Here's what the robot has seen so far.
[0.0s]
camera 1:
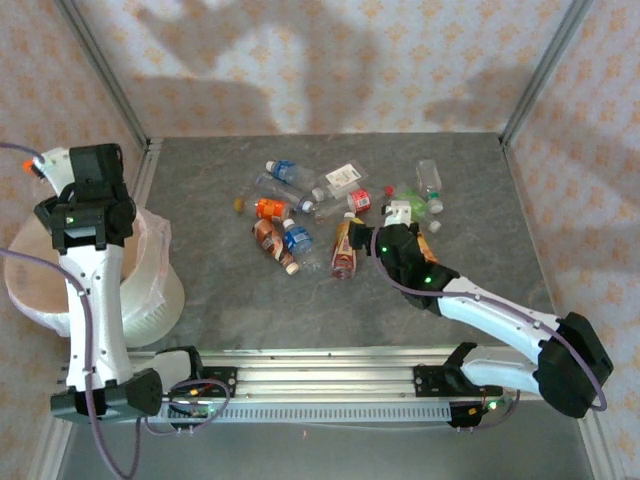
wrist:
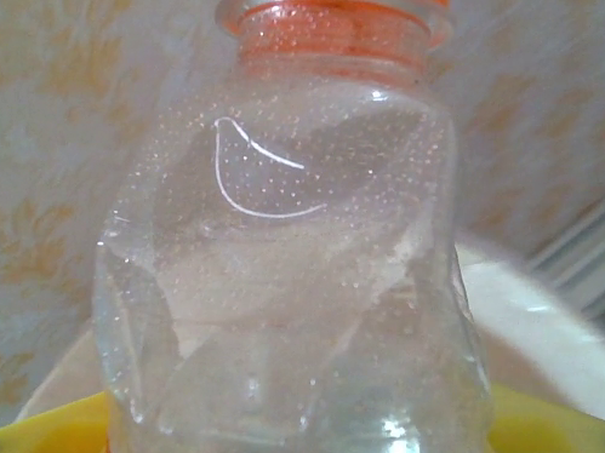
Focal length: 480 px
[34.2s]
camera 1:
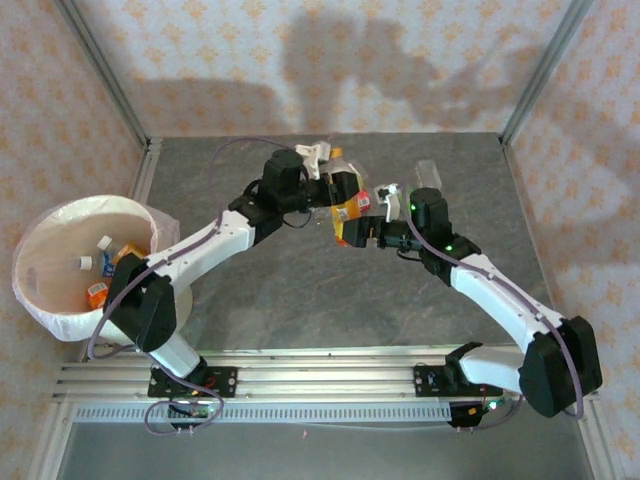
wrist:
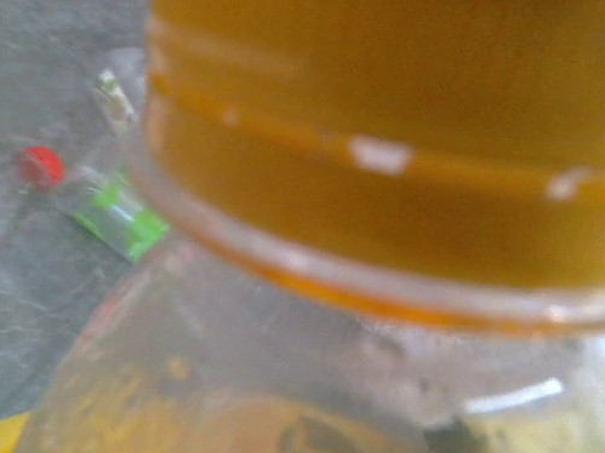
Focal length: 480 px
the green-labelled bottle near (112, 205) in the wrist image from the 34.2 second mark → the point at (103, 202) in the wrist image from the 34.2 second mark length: 0.6 centimeters.
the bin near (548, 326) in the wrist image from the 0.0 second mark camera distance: 16.6 centimeters.
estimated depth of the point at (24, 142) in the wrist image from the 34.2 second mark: 36.5 centimeters.
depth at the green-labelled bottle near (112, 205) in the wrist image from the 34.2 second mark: 34.3 centimeters.
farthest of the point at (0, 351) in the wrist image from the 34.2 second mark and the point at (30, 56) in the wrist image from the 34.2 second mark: The point at (30, 56) in the wrist image from the 34.2 second mark.
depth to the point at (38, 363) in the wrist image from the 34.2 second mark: 31.1 centimeters.
